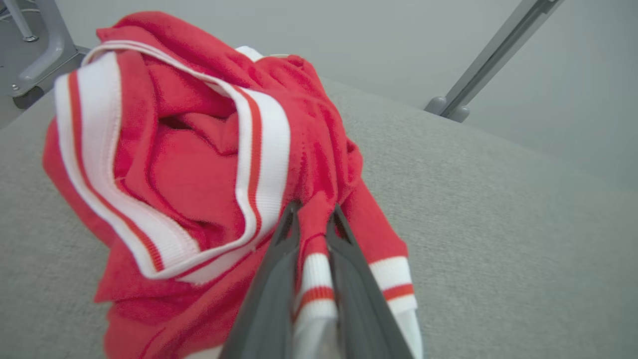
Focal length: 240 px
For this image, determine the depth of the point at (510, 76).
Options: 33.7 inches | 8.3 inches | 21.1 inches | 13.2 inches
21.1 inches
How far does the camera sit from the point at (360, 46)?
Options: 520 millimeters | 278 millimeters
520 millimeters
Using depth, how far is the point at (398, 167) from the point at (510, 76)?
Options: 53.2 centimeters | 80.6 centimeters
53.2 centimeters
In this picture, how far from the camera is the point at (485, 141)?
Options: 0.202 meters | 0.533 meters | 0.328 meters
0.328 meters
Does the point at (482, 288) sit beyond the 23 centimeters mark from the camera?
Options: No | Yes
No
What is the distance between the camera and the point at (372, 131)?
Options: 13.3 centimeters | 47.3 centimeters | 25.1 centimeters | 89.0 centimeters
25.1 centimeters
